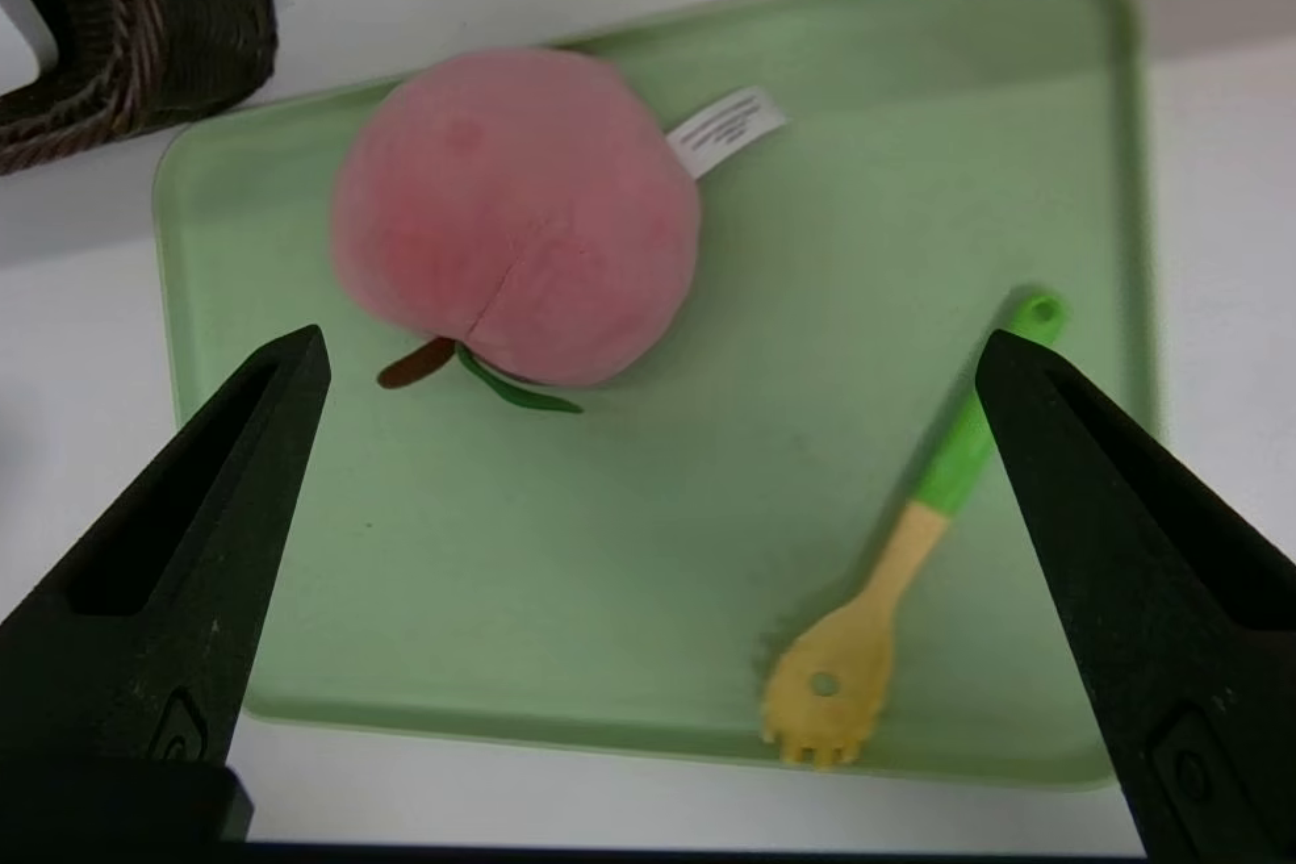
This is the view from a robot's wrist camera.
<question>Which of the two gets the smaller horizontal pixel coordinate, the pink plush peach or the green handle?
(a) the green handle
(b) the pink plush peach</question>
<answer>b</answer>
<question>Assuming the lens faces south, is the green handle east or west of the pink plush peach?
(a) east
(b) west</question>
<answer>b</answer>
